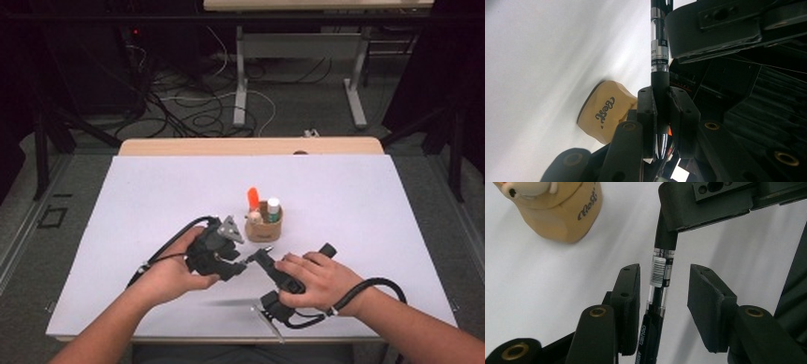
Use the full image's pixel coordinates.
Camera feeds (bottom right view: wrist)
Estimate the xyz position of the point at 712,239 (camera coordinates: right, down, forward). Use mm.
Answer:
(72, -36, 217)

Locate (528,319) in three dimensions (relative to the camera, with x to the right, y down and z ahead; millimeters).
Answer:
(-115, 46, 201)

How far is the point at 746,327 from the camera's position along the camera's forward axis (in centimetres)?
6.6

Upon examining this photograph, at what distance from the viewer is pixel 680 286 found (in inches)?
8.07

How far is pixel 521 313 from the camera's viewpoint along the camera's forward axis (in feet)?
0.664

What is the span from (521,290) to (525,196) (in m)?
0.108

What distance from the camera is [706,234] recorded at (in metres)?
0.219

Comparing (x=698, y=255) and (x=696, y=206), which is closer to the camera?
(x=696, y=206)

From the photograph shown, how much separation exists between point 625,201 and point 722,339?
192 millimetres

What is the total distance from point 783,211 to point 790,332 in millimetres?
139

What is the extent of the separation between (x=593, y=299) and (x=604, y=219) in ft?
0.289

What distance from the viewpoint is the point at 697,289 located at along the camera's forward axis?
103mm

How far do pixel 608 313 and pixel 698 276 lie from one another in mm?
49

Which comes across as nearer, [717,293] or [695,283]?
[717,293]

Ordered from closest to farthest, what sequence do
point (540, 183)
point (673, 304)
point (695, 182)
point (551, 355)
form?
point (551, 355), point (695, 182), point (540, 183), point (673, 304)

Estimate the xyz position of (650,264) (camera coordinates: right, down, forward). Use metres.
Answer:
(0.005, -0.009, 0.212)

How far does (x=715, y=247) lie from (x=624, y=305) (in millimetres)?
164

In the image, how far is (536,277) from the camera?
0.695 ft

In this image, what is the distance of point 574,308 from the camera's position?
0.663ft

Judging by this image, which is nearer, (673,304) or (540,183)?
(540,183)

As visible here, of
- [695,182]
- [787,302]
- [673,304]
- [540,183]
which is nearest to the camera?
[695,182]

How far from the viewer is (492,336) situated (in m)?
0.198

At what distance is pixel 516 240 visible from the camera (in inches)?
8.81
